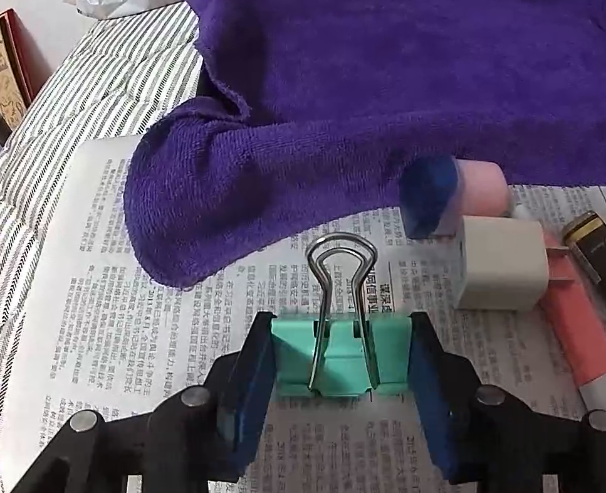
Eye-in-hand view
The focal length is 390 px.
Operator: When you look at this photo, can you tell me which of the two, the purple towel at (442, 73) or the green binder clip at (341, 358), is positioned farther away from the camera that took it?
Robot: The purple towel.
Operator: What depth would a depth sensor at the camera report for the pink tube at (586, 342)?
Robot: ~10.2 cm.
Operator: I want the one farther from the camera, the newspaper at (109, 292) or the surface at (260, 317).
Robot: The newspaper at (109, 292).
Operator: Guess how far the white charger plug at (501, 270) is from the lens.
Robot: ~10.7 cm.
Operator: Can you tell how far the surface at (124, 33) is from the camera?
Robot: ~27.1 cm.
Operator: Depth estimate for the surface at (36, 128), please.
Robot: ~21.7 cm.
